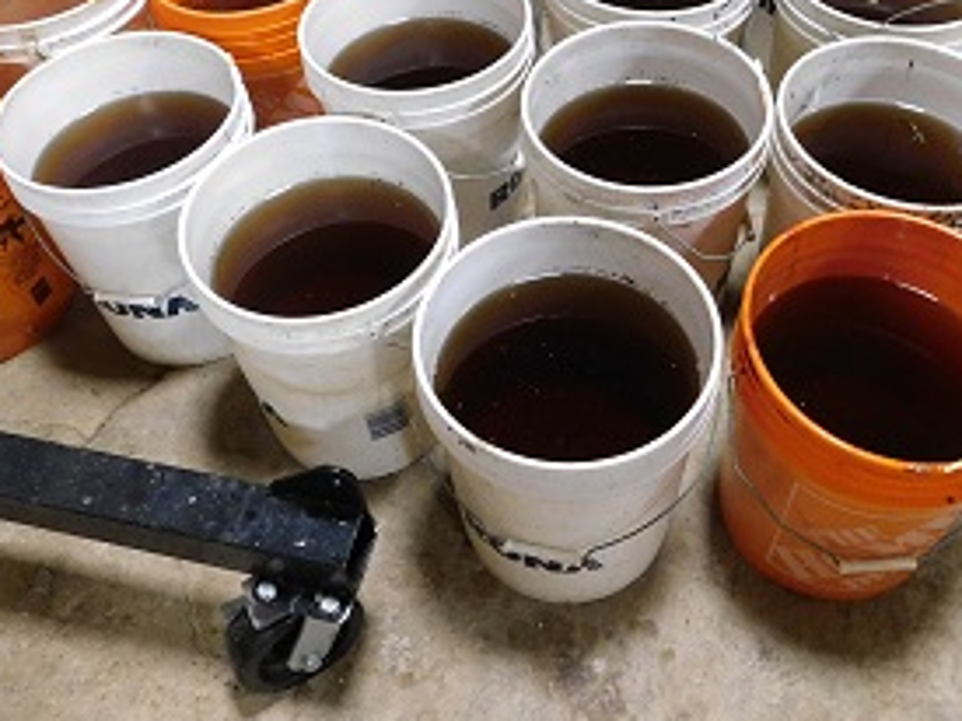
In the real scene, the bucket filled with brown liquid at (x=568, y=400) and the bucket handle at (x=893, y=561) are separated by 35 centimeters, point to point.
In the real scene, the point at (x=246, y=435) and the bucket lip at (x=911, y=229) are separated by 78 centimeters, point to point.
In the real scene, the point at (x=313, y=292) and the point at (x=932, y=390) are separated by 64 centimeters, point to point.
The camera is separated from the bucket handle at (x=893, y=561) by 113 centimeters.
